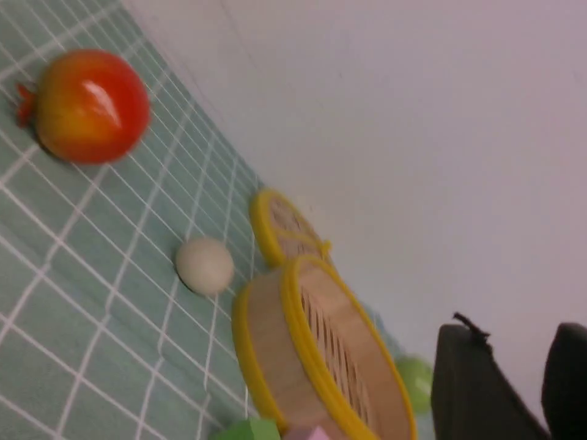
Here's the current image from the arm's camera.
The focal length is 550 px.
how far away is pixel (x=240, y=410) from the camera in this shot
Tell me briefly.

The estimated depth of pixel (x=240, y=410) from the camera is 16.4 inches.

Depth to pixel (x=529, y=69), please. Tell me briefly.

Looking through the camera, pixel (x=529, y=69) is about 27.8 inches away.

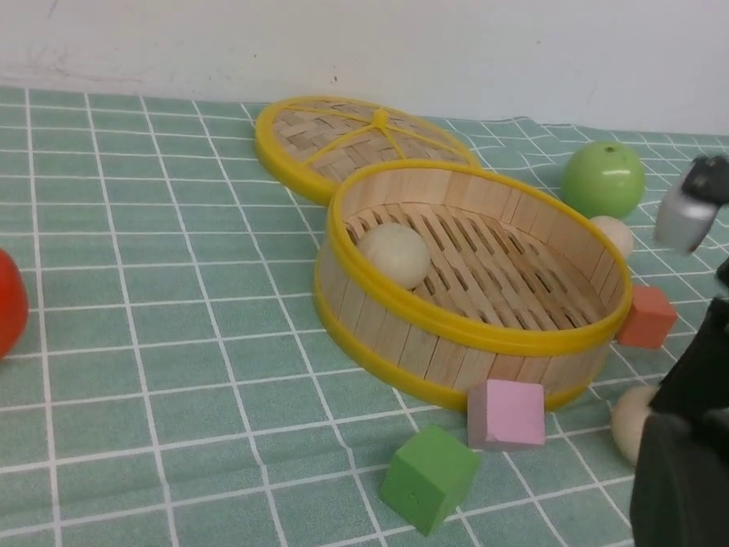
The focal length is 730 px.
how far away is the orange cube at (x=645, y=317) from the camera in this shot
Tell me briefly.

The estimated depth of the orange cube at (x=645, y=317) from the camera is 21.1 inches.

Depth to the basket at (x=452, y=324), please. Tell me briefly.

Looking through the camera, the basket at (x=452, y=324) is about 16.4 inches away.

